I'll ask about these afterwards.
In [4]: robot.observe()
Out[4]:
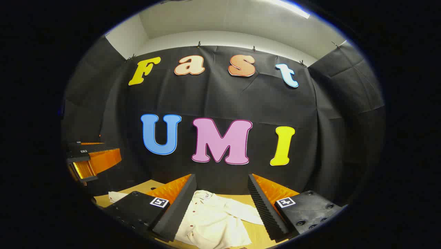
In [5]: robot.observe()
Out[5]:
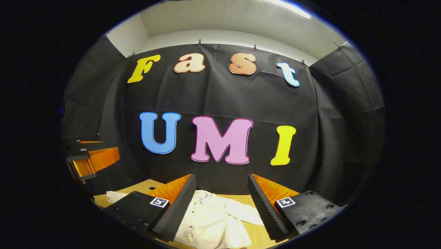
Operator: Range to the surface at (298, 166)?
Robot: about 0.687 m
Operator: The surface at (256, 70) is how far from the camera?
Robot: about 0.744 m
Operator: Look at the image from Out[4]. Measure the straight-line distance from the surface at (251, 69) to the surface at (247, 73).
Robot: about 0.072 m
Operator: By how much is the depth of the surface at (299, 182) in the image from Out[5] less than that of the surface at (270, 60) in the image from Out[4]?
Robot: 0.115 m
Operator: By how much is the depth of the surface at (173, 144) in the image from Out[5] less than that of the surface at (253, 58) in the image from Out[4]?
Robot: 0.114 m
